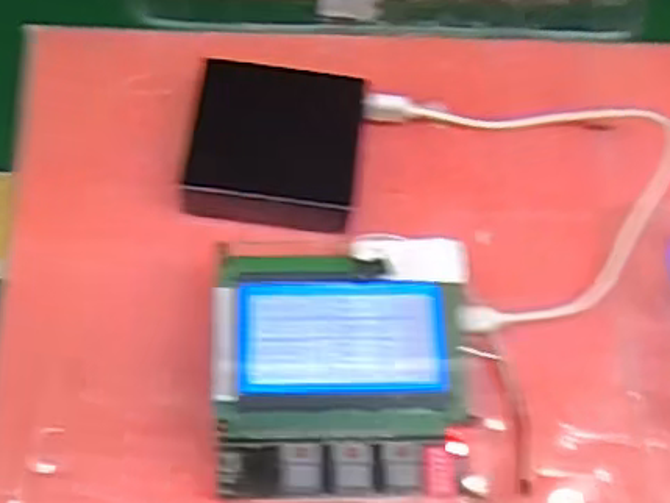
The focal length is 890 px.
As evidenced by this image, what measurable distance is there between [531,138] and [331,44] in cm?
10.3

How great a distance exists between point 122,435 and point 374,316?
111mm

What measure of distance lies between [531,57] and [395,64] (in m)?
0.066

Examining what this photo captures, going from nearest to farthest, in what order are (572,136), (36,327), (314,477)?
(314,477) → (36,327) → (572,136)

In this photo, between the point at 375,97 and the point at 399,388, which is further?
the point at 375,97

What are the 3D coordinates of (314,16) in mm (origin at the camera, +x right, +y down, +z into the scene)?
(-10, -112, 427)

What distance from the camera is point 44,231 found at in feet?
1.220

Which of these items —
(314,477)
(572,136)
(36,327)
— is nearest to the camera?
(314,477)

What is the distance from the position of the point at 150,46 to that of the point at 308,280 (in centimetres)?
15.1

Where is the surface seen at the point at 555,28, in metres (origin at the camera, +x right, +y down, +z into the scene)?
(0.109, -0.110, 0.445)

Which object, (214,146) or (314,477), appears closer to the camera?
(314,477)

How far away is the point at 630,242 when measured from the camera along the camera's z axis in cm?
37.5

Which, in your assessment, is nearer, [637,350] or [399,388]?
[399,388]

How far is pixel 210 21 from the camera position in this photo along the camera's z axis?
427mm

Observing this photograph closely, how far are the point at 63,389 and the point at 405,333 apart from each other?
0.462 feet

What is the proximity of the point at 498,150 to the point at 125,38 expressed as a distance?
17.8 cm

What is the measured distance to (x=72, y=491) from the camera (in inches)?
13.51

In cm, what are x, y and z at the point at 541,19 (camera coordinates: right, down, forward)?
(10.1, -11.4, 44.3)

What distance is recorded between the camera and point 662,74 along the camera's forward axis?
1.377 feet

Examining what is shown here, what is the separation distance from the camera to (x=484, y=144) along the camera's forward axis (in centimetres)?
40.3

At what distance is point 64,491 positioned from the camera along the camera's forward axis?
0.343 meters

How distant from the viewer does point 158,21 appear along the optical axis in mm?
427

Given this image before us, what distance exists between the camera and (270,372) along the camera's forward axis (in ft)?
1.058
